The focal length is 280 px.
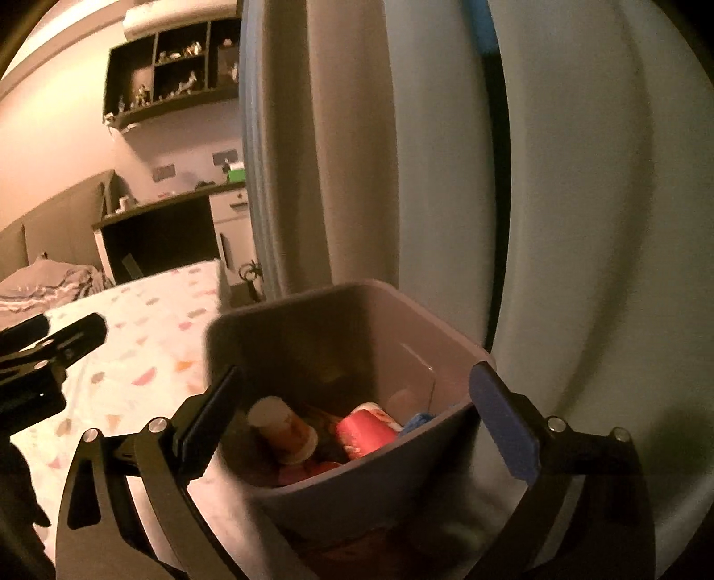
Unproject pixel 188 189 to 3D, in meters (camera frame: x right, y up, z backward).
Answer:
(-1.160, 0.709, -1.561)

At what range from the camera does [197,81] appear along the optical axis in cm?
111.9

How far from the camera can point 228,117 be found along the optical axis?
147.3cm

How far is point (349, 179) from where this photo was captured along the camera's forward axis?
327 mm

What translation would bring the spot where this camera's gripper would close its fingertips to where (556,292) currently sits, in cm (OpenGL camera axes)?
(11.5, 3.7, 0.0)

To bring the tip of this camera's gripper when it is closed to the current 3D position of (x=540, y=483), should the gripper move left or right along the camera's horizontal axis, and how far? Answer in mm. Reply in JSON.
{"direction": "right", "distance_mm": 43}

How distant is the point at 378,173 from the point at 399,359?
23.3 centimetres

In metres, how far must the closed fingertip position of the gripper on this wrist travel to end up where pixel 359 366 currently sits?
0.29

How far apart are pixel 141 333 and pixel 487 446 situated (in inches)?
17.92

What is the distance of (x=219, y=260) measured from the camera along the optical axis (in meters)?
0.59

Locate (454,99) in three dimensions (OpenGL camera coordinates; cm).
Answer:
(8.0, 15.6, -17.3)

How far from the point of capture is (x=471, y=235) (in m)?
0.22

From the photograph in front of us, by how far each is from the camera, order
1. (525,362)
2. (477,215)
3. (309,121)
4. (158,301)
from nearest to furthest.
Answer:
(525,362)
(477,215)
(309,121)
(158,301)

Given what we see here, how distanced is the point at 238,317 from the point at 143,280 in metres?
0.43

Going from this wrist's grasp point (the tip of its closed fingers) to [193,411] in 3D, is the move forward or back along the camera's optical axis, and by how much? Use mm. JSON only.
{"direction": "back", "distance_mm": 58}

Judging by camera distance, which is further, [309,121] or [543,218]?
[309,121]

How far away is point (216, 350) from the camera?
0.826ft

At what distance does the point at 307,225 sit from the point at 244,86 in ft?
3.08

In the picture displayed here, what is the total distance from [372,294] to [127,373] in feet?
1.12

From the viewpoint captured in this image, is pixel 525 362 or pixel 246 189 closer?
pixel 525 362

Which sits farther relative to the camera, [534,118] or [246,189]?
[246,189]

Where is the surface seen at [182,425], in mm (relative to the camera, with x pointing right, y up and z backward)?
(-52, -40, -64)

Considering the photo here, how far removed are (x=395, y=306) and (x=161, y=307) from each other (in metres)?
0.39

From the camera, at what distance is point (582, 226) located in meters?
0.10

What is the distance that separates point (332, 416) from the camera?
15.11 inches

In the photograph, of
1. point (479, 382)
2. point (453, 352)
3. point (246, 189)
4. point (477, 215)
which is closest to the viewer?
point (479, 382)

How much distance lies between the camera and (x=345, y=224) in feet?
1.19
